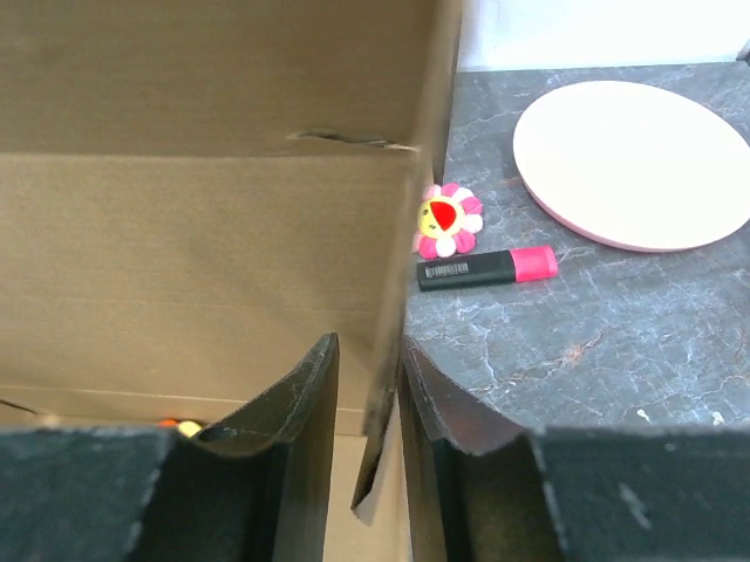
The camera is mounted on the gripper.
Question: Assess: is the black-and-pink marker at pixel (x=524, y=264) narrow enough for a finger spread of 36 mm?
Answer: yep

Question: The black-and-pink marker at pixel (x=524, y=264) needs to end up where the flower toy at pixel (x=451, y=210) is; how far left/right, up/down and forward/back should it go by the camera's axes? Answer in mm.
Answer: left by 51 mm; up by 45 mm; forward by 26 mm

